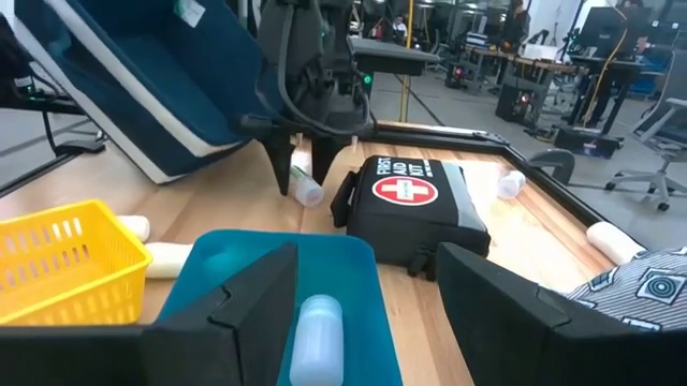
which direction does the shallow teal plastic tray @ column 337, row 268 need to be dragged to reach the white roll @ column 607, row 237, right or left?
right

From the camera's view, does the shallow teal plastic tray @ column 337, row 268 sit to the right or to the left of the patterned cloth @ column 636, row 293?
left

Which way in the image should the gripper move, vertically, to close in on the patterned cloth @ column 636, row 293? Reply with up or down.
down

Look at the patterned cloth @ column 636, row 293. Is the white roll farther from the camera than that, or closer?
farther

